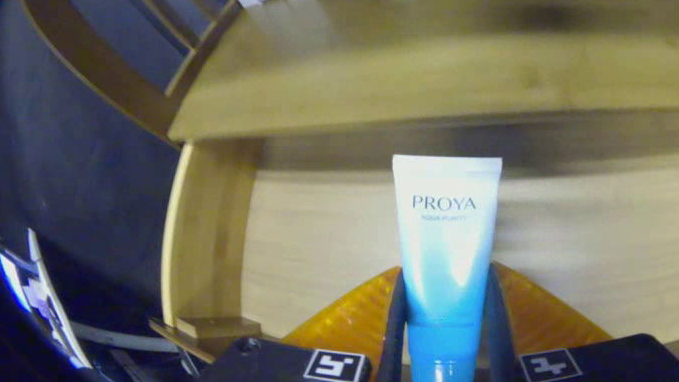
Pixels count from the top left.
### From the blue-and-white tube at (445, 258), how far is pixel (182, 108)?
About 288 millimeters.

### How far is the table at (482, 48) from the open drawer at (202, 248)?
approx 303 millimeters

### How far off is pixel (478, 111) from whoever took this picture?
Roughly 156 millimeters.

### Estimate the distance between the camera and the blue-and-white tube at (445, 258).
That's 122 millimeters.

### Report the depth difference of pixel (402, 137) with respect to the table at (482, 48).
Something like 141 millimeters.

### How far does the open drawer at (202, 248) lie from the point of view of this shot?
Depth: 285 millimeters.

### Depth reading at pixel (499, 21)?
171 millimeters from the camera.

### From the camera, how far is pixel (182, 108)?
Around 287 millimeters.

